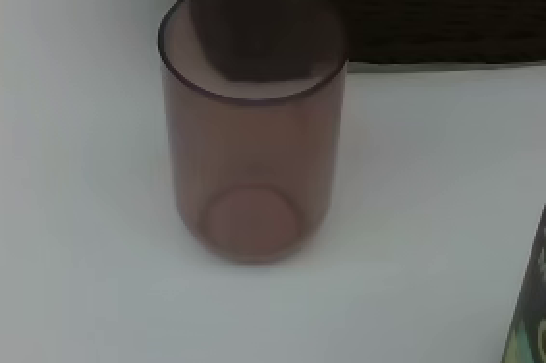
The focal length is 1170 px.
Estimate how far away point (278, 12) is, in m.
0.437
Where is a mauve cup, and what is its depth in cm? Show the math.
Position in the image: (255, 49)
Edges: (168, 120), (338, 120)
Apparent span = 338 - 168 = 170 px
True span ≈ 6.2 cm
Depth = focal length × true span / apparent span = 1170 × 6.2 / 170 = 42.7 cm
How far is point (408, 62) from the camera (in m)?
0.544
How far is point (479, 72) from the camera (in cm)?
55.1
